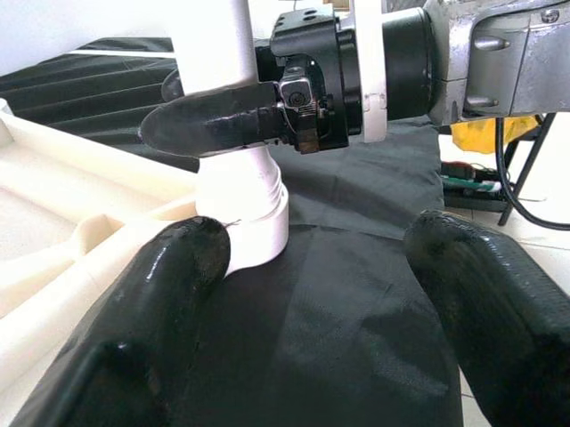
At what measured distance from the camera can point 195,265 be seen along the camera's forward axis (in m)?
0.079

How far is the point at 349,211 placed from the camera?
11.85 inches

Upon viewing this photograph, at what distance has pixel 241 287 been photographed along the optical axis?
243mm

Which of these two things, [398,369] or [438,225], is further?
[398,369]

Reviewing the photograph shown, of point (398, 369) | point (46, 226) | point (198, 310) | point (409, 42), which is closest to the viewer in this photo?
point (198, 310)

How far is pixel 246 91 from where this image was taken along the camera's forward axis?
14.7 cm

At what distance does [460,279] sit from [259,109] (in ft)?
0.338

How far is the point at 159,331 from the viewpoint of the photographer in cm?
6.1

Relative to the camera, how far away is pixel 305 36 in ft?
0.453

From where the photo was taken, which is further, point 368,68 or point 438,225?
point 368,68

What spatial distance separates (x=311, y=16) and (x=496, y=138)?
146mm

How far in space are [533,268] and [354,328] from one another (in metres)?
0.158

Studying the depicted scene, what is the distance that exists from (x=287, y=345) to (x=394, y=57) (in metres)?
0.158

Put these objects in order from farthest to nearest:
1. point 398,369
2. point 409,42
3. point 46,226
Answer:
point 46,226 > point 398,369 > point 409,42

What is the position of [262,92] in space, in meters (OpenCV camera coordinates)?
(-0.010, -0.049, 0.146)

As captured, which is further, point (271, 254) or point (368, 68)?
point (271, 254)

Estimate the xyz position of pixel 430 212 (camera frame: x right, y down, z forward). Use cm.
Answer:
(3.8, 0.0, 9.5)

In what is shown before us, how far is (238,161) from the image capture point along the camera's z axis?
0.625ft

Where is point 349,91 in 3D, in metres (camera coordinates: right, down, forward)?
(0.025, -0.049, 0.144)

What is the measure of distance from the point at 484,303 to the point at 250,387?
0.154 m

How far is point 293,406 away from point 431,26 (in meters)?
0.181

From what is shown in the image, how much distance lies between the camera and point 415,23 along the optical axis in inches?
5.47

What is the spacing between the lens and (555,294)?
60 mm
